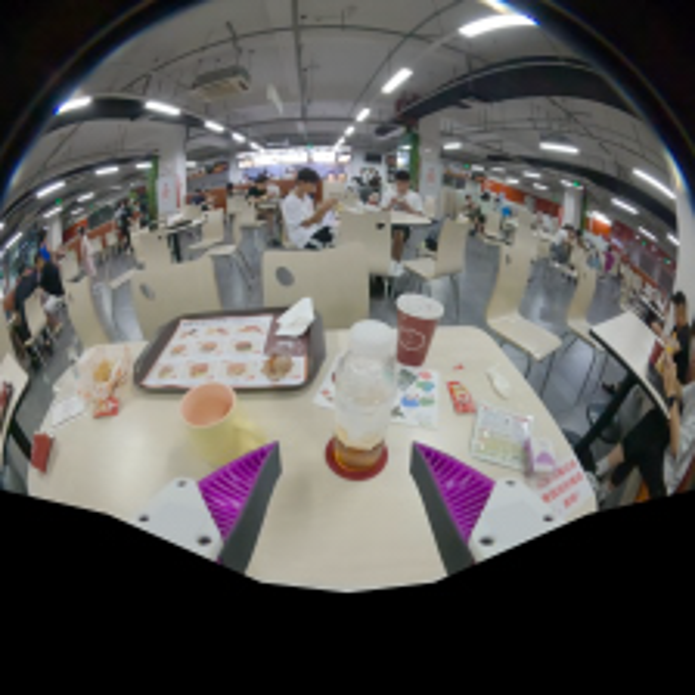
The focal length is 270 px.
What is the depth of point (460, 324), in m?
2.309
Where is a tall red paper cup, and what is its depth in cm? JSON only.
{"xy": [417, 318], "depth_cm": 46.9}
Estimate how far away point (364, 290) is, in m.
0.908
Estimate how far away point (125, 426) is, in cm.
35.6
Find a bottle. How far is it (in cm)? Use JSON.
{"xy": [364, 380], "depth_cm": 25.8}
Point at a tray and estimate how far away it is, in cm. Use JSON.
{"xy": [311, 345], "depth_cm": 54.5}
